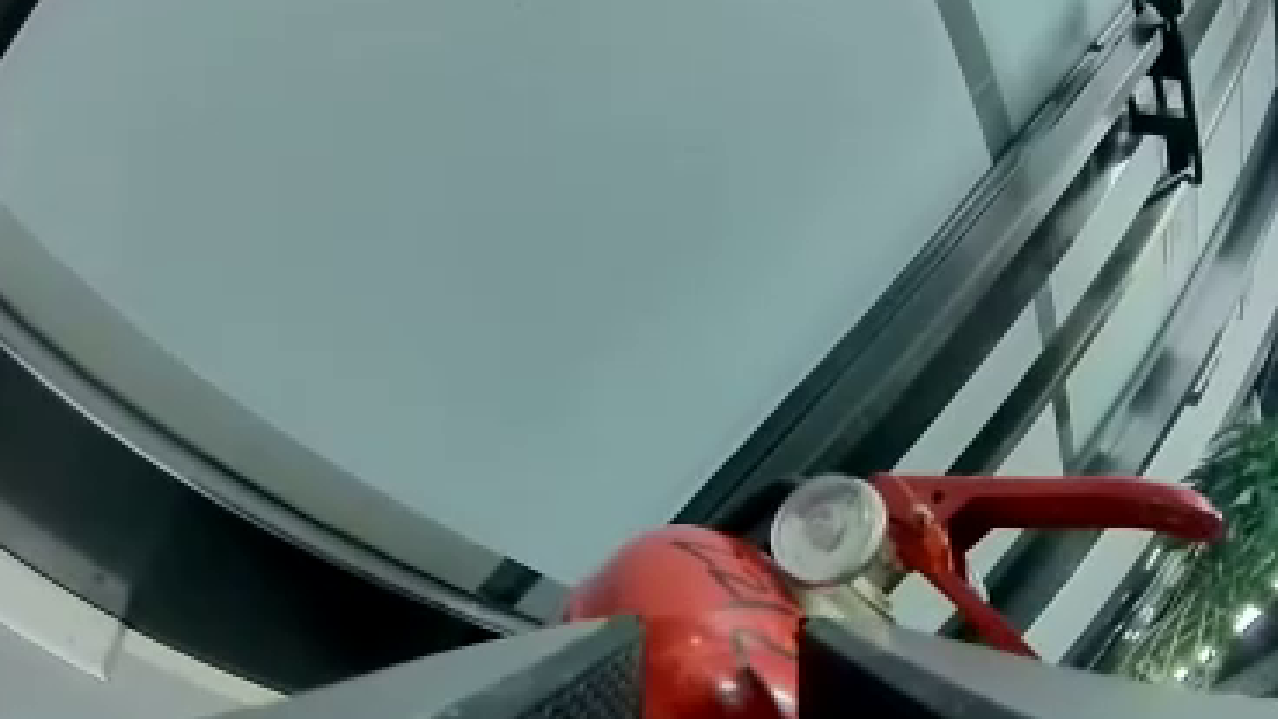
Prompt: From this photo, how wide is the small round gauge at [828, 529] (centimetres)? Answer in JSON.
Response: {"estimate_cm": 3.5}

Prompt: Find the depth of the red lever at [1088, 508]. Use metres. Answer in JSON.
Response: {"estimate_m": 0.120}

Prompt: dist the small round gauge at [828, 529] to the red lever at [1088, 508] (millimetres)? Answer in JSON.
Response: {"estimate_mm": 72}

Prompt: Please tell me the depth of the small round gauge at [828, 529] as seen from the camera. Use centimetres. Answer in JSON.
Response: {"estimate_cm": 14.5}

